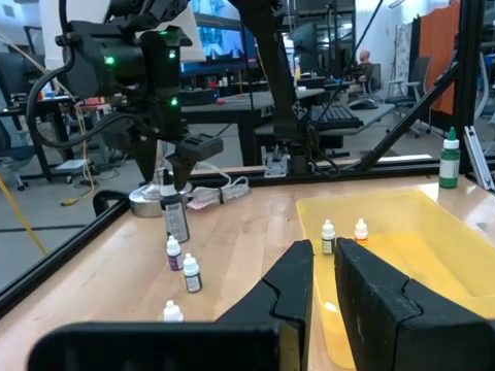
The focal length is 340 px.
Input: Judged from the camera's view, is the sentence 'the white bottle near x=193, y=273 is not on the gripper's left' true or false?
Output: false
Input: Dragging the mouse pointer from the white bottle near x=193, y=273 to the small white-capped bottle near x=328, y=228 in this image, which way would it move, left or right?
Output: right
Input: To push the small white-capped bottle near x=328, y=228 away from the gripper, which side of it should your hand go on, left or right, as seen from the camera?
Output: left
